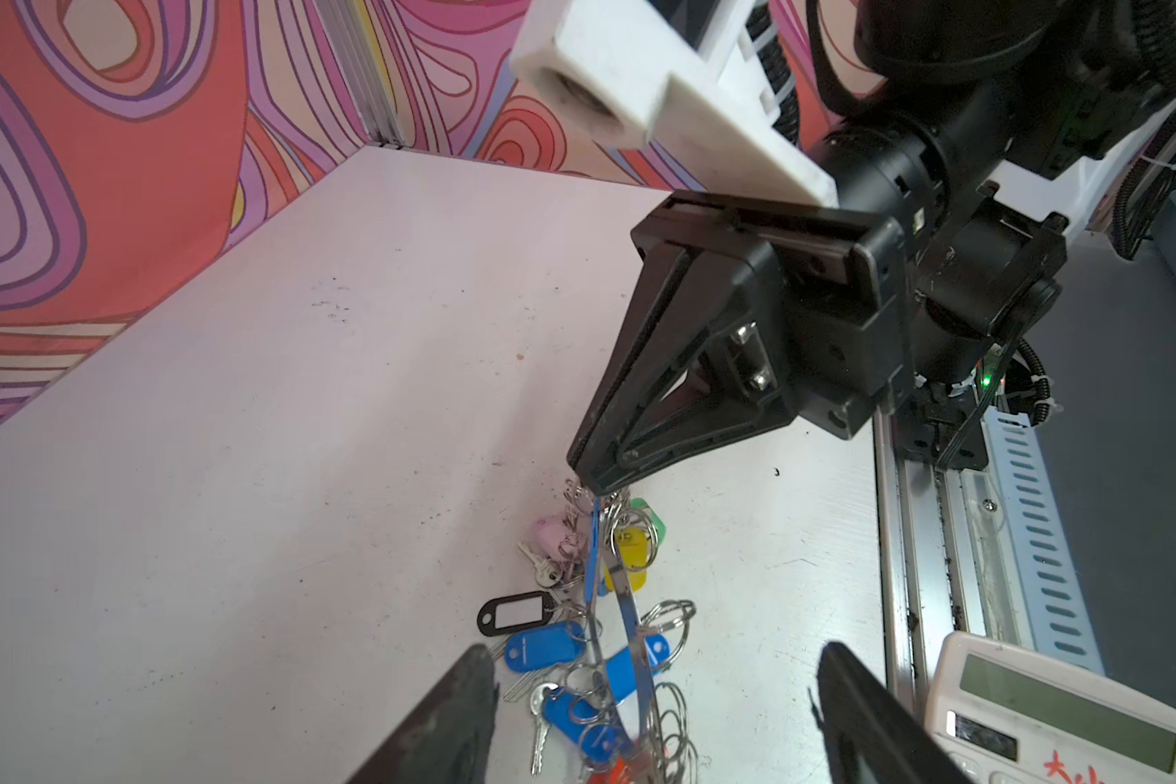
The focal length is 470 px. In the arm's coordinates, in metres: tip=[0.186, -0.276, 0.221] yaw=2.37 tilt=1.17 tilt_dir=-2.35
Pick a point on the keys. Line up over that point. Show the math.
Keys: pixel (546, 645)
Going straight down, the gripper lands at: (648, 771)
Offset right in the image: about -0.063 m
Offset up in the image: about 0.062 m
Image right, in the arm's axes = (cos(yaw), sin(yaw)) = (cos(2.37), sin(2.37)) = (-0.717, 0.697)
Image up, in the arm's axes = (-sin(yaw), cos(yaw)) = (-0.697, -0.717)
Move = offset right * image right + offset up * image up = -0.063 * (-0.717, 0.697) + 0.062 * (-0.697, -0.717) = (0.002, -0.088) m
New position = tip + move = (0.186, -0.276) + (0.002, -0.088) = (0.188, -0.364) m
Distance to move = sqrt(0.002^2 + (-0.088)^2) = 0.088 m
Lined up before moving (within 0.02 m)? 0.088 >= 0.02, so no
